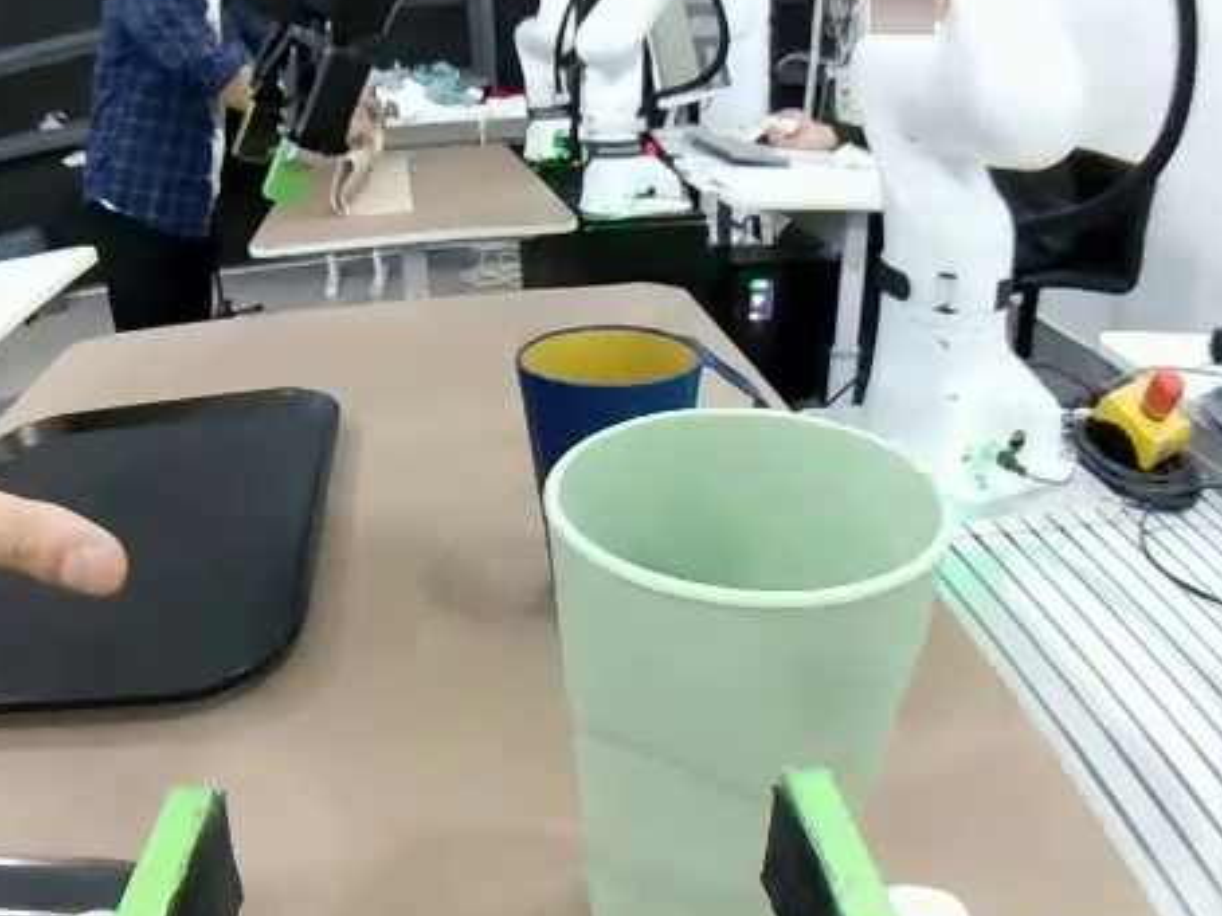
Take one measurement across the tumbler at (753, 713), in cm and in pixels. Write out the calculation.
Actual span ≈ 7.4 cm
Edges: (574, 734), (902, 697)
Span in the image = √((902 − 574)² + (734 − 697)²) = 330 px
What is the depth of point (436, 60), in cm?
438.4
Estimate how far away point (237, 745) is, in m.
0.38
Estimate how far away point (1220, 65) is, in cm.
210.5
